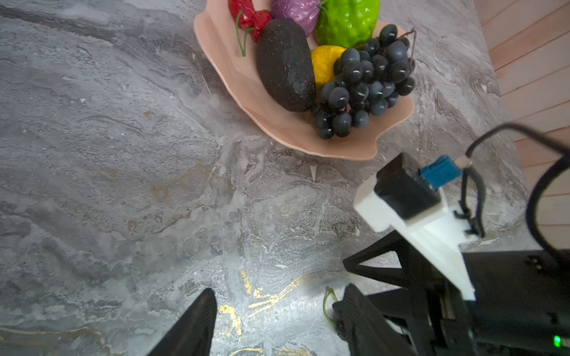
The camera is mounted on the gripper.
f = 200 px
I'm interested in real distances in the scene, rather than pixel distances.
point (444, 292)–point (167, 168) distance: 24.4 centimetres.
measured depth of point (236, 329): 19.1 centimetres.
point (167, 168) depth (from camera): 19.3 centimetres.
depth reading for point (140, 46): 20.5 centimetres.
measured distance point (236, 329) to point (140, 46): 28.1 centimetres.
